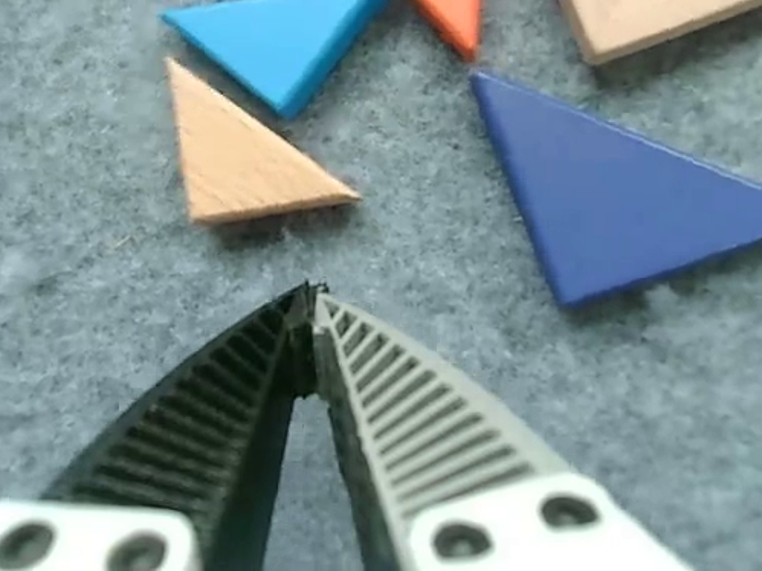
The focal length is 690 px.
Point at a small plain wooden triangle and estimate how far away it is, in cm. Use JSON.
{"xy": [245, 173], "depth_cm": 13.5}
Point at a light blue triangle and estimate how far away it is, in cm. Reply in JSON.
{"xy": [278, 43], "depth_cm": 13.7}
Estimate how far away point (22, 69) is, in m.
0.156
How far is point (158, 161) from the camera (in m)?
0.149
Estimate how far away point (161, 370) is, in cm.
14.5
